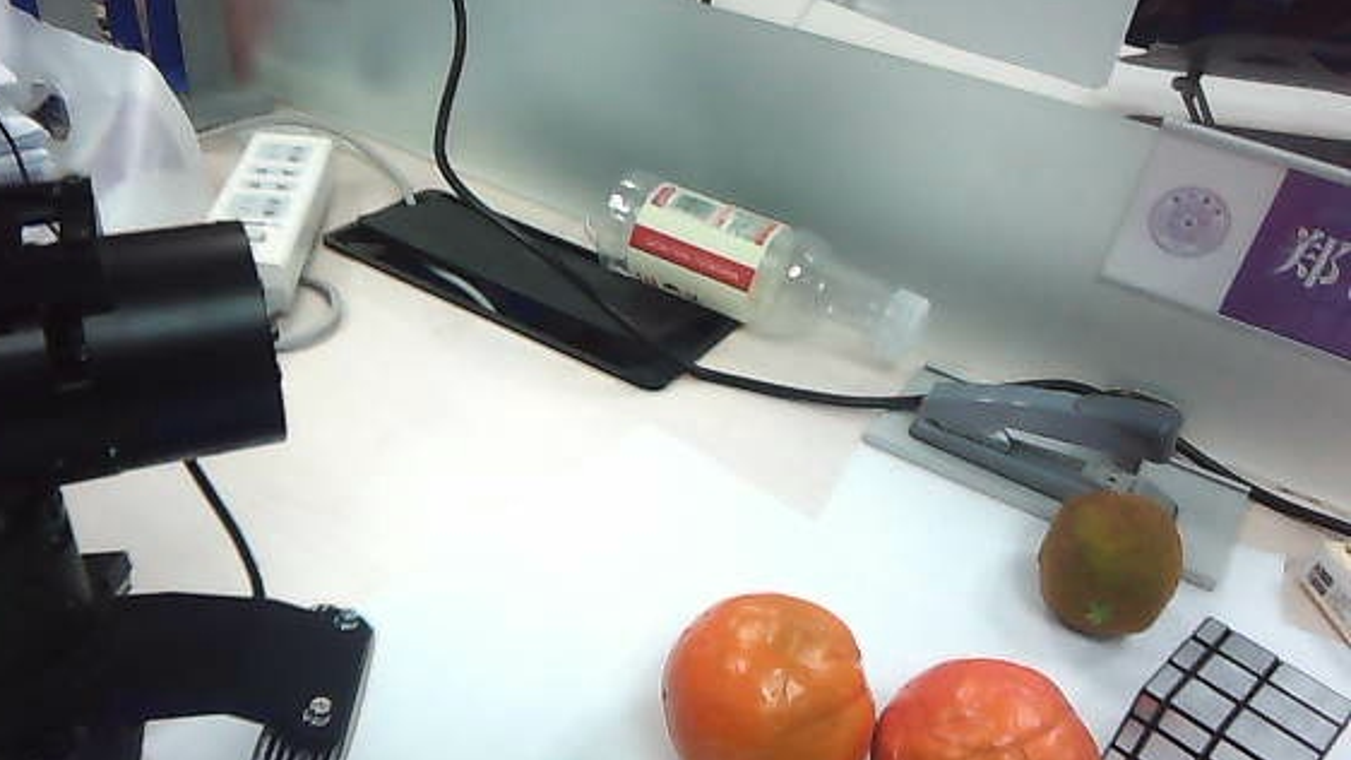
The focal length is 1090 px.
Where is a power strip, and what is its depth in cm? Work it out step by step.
Location: (275, 193)
Edges: (223, 194), (318, 235)
Size in pixels = sqrt((318 - 223)**2 + (235 - 194)**2) = 103 px
Actual size ~ 6.1 cm
Distance from the camera = focal length * actual size / size in pixels = 1090 * 6.1 / 103 = 64.6 cm
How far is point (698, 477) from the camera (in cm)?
56.0
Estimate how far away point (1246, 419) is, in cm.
58.1
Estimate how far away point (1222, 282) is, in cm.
55.2
